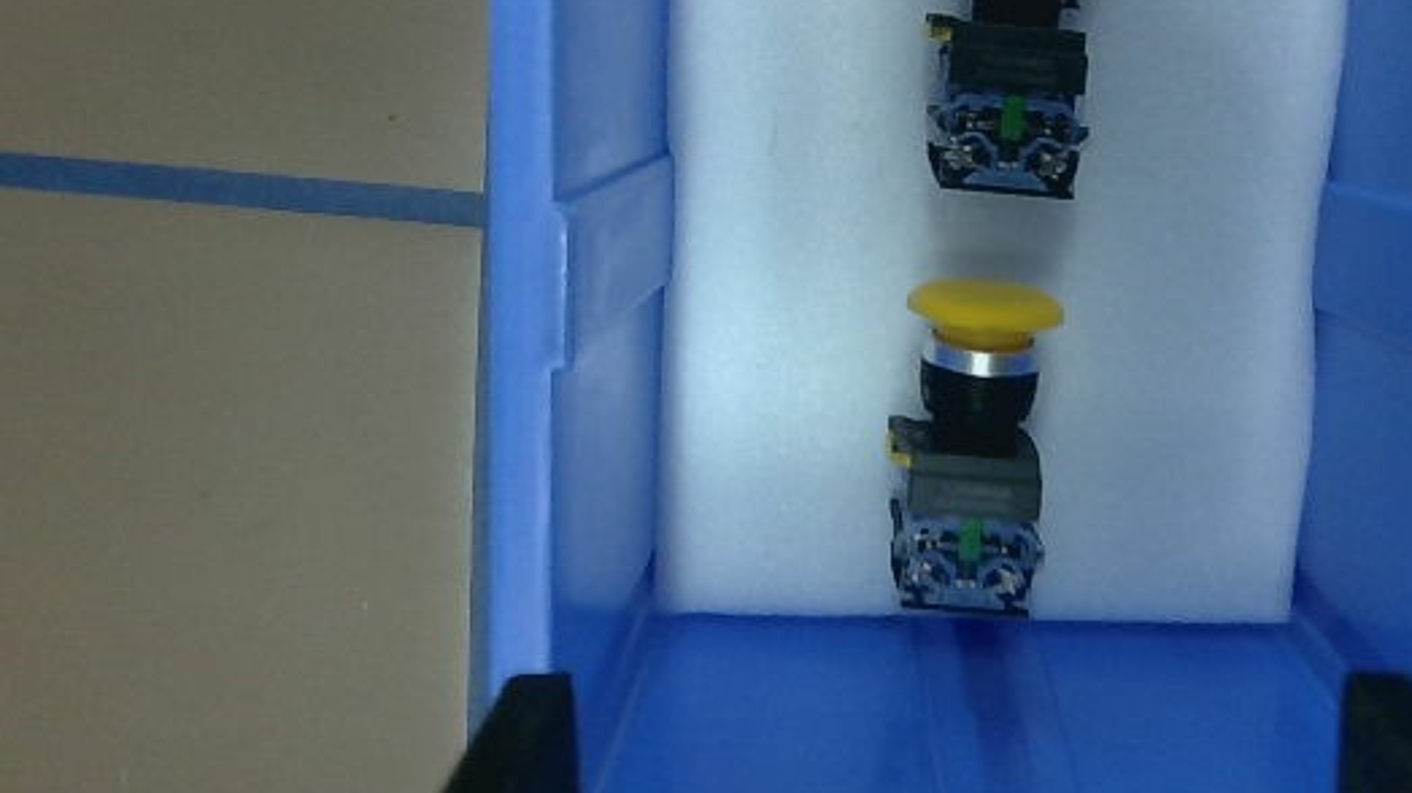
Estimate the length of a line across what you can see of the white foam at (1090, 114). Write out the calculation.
Physical size ≈ 16.8 cm
Endpoints: (670, 102), (1329, 122)
Apparent size = sqrt((1329 - 670)^2 + (122 - 102)^2) = 659 px
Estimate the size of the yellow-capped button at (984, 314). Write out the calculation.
Physical size ≈ 3.4 cm
Endpoints: (919, 314), (1062, 314)
Apparent size = 1062 - 919 = 143 px
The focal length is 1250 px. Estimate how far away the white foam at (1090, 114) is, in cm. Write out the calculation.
Distance from the camera = focal length * physical size / apparent size = 1250 * 16.8 / 659 = 31.9 cm
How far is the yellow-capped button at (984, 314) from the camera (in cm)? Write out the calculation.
Distance from the camera = focal length * physical size / apparent size = 1250 * 3.4 / 143 = 29.7 cm
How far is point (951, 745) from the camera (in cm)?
28.4
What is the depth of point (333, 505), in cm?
36.3
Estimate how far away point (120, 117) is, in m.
0.347
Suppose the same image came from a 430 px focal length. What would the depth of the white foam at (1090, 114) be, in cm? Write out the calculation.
Distance from the camera = focal length * physical size / apparent size = 430 * 16.8 / 659 = 11.0 cm
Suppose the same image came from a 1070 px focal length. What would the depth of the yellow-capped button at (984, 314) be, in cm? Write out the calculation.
Distance from the camera = focal length * physical size / apparent size = 1070 * 3.4 / 143 = 25.4 cm
